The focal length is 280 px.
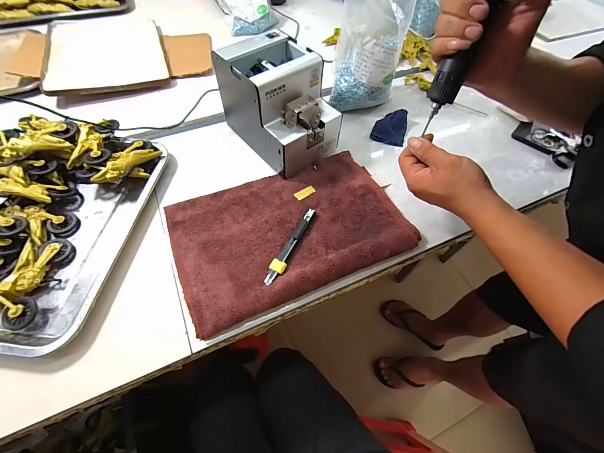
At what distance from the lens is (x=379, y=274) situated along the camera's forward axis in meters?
0.413

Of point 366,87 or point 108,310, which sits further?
point 366,87

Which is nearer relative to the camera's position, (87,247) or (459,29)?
(459,29)

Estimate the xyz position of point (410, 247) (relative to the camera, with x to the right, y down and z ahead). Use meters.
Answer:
(0.161, 0.031, 0.414)

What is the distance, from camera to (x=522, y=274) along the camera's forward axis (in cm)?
29.0

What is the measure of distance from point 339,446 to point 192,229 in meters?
0.389

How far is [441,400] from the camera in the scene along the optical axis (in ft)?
3.086

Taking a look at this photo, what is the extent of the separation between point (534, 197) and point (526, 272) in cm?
27.8

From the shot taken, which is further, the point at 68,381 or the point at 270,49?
the point at 270,49

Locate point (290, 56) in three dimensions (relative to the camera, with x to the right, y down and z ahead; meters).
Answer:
(-0.019, -0.289, 0.473)

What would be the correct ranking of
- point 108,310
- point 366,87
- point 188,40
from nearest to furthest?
point 108,310 < point 366,87 < point 188,40

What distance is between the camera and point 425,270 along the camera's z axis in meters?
1.348

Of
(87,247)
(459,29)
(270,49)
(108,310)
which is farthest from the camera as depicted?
(270,49)

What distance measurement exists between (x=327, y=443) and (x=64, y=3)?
117.9 cm

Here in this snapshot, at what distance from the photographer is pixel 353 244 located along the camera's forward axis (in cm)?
41.3

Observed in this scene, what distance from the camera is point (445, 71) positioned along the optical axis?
33.3 centimetres

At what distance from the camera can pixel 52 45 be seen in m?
0.633

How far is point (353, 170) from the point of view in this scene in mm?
490

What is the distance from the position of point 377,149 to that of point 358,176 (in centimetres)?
9.0

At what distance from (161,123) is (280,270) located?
484mm

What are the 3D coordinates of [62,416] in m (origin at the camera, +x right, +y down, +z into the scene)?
(-0.270, 0.214, 0.314)

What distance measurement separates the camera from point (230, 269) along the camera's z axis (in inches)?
15.01

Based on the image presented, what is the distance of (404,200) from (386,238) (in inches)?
3.88
